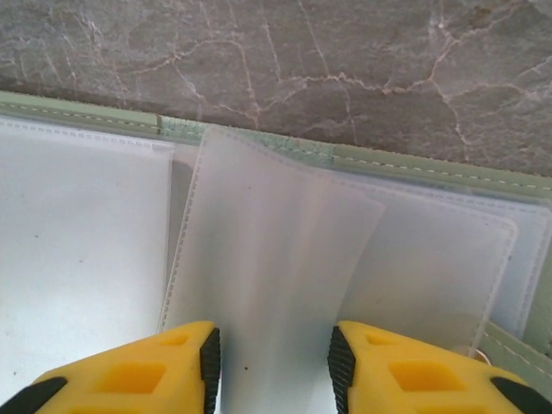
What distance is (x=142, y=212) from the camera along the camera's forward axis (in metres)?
0.092

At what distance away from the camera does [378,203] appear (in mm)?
80

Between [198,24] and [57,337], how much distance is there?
0.092m

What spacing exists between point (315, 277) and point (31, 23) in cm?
9.7

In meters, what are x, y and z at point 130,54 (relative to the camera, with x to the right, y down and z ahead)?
(-0.036, -0.038, 0.091)

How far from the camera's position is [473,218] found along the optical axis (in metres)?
0.080

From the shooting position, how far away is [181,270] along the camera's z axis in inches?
3.67

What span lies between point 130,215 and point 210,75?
0.040 meters

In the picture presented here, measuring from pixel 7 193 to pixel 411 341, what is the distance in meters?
0.106

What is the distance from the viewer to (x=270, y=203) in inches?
3.28

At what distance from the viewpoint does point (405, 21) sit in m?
0.079

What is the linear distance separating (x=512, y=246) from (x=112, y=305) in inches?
3.89

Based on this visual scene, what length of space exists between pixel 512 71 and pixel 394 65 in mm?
24

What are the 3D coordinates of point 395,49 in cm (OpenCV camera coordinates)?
(2.6, -3.5, 8.1)

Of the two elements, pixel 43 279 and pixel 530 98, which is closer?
pixel 530 98

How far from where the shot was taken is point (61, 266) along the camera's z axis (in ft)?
0.323

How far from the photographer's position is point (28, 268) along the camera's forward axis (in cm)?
10.0

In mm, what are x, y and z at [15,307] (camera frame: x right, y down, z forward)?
(-73, 28, 104)

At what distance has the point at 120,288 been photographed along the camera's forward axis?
0.319 feet
